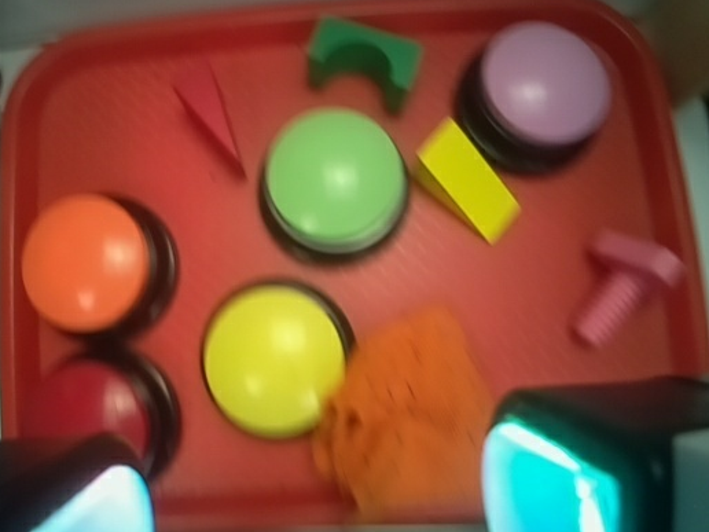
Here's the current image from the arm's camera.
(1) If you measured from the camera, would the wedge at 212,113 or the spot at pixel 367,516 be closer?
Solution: spot at pixel 367,516
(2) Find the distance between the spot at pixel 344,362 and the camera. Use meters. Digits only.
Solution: 0.249
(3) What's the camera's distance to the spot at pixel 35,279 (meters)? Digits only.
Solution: 0.232
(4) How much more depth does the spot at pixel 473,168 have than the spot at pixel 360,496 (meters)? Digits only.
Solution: 0.037
